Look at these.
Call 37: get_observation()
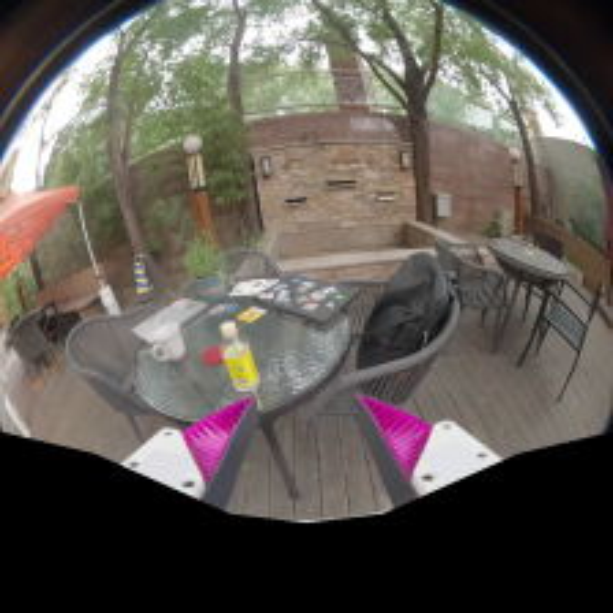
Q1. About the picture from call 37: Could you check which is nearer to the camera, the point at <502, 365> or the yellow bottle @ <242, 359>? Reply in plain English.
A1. The yellow bottle @ <242, 359> is closer.

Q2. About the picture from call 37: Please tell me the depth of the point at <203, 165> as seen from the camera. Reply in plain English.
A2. Its depth is about 2.40 m.

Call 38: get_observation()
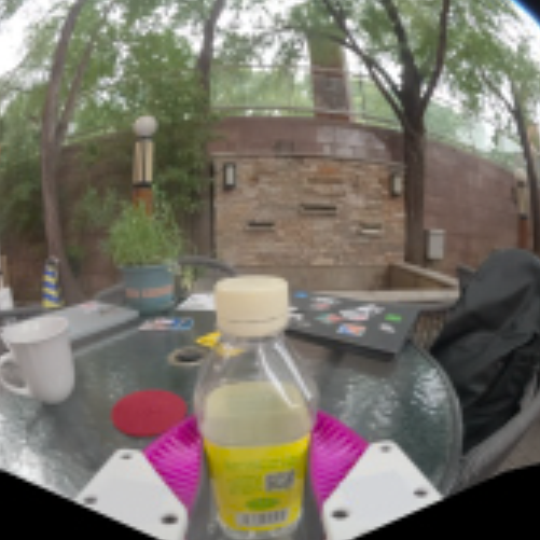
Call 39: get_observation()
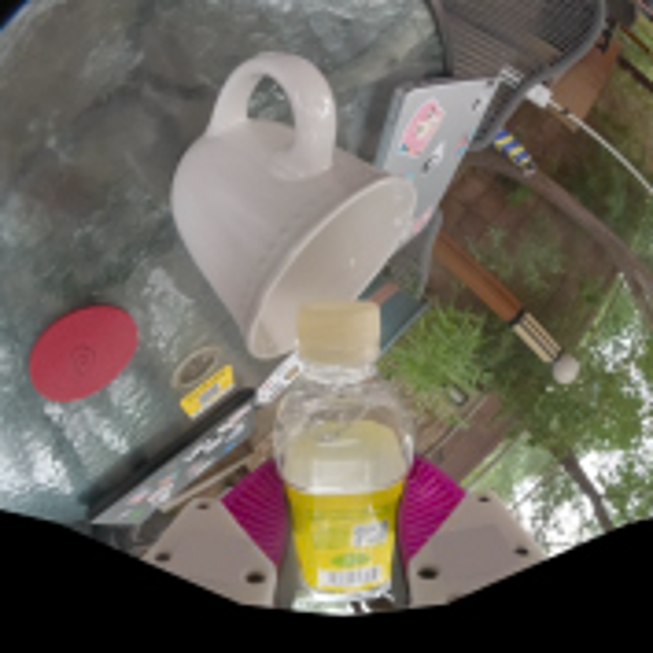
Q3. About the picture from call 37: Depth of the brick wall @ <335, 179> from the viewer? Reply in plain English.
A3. Close to 3.26 m.

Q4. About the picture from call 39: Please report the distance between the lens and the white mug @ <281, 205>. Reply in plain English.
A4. 0.11 m.

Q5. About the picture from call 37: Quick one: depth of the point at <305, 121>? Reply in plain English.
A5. Roughly 2.80 m from the viewpoint.

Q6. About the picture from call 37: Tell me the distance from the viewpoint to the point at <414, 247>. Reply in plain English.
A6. I'd estimate 3.44 m.

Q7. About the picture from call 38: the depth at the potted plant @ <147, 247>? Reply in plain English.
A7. About 0.62 m.

